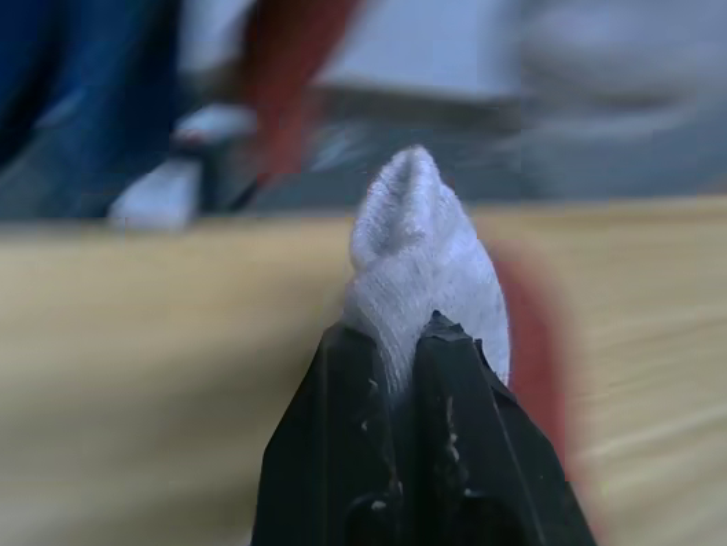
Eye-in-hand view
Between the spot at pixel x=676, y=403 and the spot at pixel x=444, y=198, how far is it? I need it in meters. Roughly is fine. About 0.16 meters.
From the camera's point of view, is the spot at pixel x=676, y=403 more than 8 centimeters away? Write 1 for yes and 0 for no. 1
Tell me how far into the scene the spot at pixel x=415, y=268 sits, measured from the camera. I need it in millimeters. About 85 millimeters.
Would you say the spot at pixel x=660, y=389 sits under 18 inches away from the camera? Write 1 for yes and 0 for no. 1
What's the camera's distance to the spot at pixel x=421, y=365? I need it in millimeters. About 72 millimeters.
